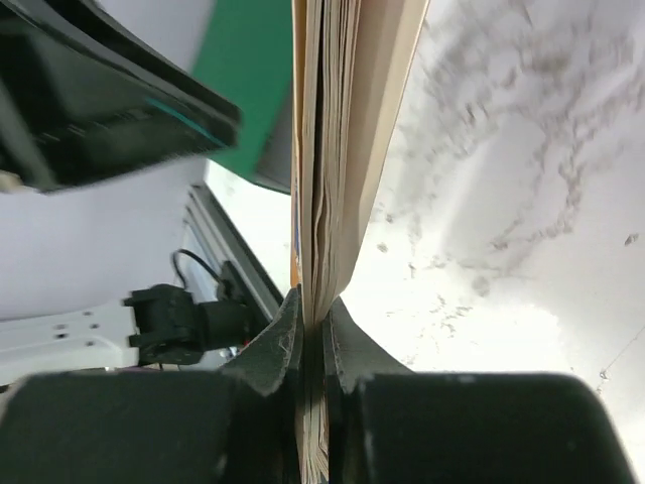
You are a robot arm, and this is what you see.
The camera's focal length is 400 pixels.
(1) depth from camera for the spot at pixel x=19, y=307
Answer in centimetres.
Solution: 68.6 cm
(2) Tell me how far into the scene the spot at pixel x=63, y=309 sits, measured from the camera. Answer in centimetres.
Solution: 73.2 cm
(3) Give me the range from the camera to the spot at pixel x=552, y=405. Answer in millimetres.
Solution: 32 mm
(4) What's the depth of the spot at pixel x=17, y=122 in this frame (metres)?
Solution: 0.150 m
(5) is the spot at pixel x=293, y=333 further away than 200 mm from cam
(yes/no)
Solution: no
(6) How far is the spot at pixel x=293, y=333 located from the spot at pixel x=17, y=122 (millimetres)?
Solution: 139 mm
